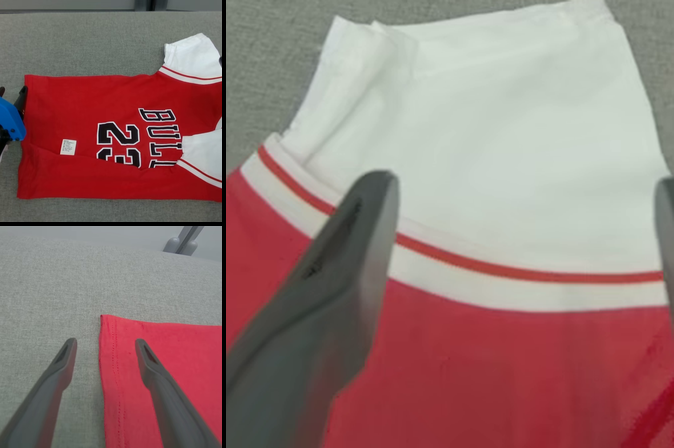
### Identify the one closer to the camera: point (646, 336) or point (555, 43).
point (646, 336)

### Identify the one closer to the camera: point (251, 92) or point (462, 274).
point (462, 274)

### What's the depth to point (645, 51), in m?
0.232

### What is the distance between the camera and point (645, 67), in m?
0.230

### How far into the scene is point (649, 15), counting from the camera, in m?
0.239

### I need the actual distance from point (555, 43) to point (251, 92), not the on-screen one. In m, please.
0.114

